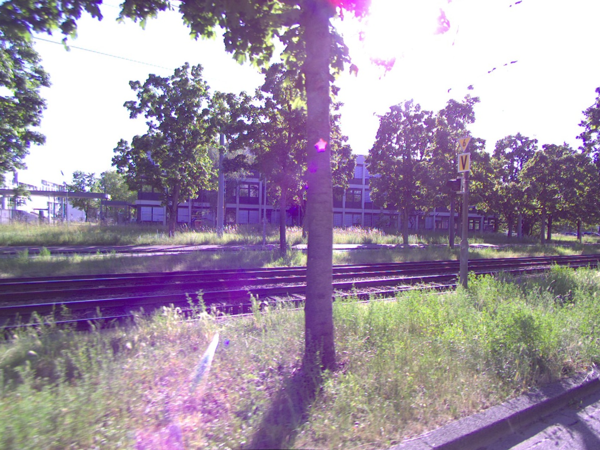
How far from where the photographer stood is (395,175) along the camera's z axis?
40345 millimetres

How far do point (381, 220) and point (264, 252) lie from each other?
135 ft

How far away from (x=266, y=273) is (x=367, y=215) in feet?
176

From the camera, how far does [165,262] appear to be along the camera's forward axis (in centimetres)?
1264

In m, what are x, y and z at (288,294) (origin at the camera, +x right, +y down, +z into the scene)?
(-0.29, 1.64, 9.11)

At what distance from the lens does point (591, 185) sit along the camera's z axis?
35.1 m

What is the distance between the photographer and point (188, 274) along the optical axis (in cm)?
1122

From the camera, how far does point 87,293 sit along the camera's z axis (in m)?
8.03

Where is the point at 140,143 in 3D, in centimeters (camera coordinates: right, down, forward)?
(-1081, -533, 2448)

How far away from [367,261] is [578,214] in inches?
2532

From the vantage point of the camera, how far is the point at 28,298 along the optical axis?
23.8ft

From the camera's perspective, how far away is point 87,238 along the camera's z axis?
2259 centimetres

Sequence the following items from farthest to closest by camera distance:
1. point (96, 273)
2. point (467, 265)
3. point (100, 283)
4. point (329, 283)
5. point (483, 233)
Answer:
point (483, 233)
point (467, 265)
point (96, 273)
point (100, 283)
point (329, 283)

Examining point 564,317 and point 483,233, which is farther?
point 483,233

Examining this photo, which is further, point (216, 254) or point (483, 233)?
point (483, 233)

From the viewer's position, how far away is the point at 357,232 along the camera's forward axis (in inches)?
1491

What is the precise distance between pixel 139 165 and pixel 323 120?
2357 centimetres

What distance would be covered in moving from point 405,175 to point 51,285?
3654cm

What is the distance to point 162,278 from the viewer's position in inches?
420

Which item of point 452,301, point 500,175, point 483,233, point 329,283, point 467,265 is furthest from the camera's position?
point 483,233

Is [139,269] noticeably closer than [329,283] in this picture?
No

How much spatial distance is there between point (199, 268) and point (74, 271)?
12.1ft

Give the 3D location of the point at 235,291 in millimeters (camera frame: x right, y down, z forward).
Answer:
(-1576, 1542, 8875)
